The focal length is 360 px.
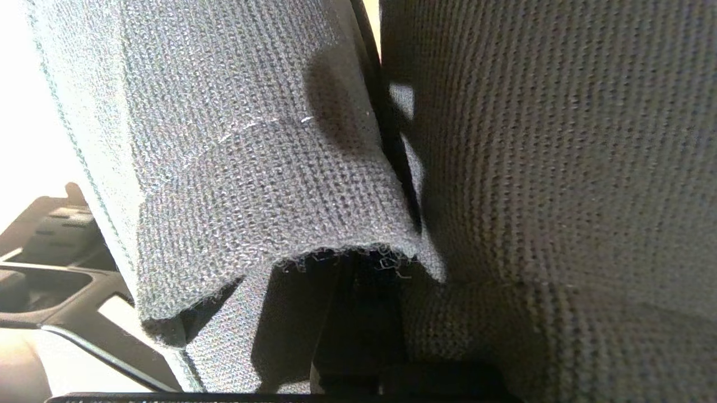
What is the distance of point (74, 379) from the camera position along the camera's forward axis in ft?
0.817

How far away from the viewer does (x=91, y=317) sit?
0.259m

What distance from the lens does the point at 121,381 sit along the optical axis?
0.248 meters

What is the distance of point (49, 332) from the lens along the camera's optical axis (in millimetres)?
241

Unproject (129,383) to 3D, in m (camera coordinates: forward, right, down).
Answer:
(0.249, -0.160, 0.126)

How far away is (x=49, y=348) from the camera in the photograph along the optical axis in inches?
9.59

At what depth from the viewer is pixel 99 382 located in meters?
0.249

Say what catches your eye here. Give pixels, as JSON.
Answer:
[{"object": "slippers", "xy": [268, 168]}]

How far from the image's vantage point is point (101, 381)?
0.248 m

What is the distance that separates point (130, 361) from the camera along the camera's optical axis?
0.249 meters
